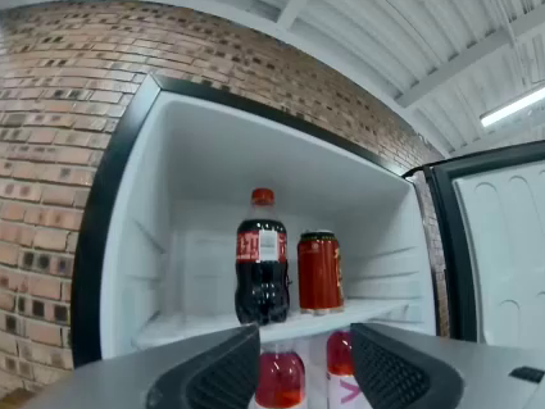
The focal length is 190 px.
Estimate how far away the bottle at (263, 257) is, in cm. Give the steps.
Real size ~ 5.5 cm
Opposite edges: (236, 257), (286, 257)
Apparent size = 286 - 236 = 50 px
Distance = focal length * real size / apparent size = 190 * 5.5 / 50 = 20.9 cm
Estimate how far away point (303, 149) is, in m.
0.212
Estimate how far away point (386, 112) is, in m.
1.408
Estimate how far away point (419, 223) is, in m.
0.289
